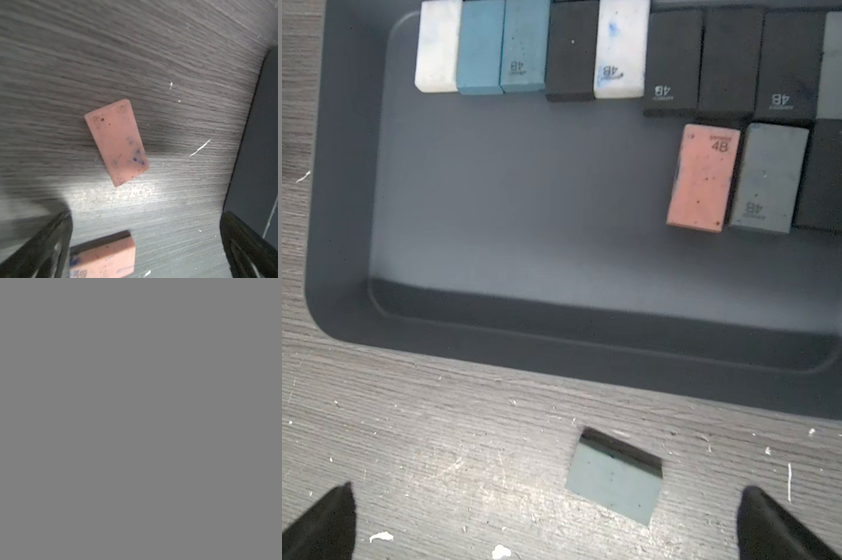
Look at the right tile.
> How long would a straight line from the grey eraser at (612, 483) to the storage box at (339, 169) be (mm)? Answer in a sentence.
Between the grey eraser at (612, 483) and the storage box at (339, 169), the distance is 209 millimetres.
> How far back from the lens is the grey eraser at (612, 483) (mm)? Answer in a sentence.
The grey eraser at (612, 483) sits 199 millimetres from the camera.
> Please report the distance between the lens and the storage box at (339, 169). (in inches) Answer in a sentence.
The z-distance from the camera to the storage box at (339, 169) is 8.3 inches.
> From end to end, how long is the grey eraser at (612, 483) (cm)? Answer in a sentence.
The estimate for the length of the grey eraser at (612, 483) is 4.6 centimetres.
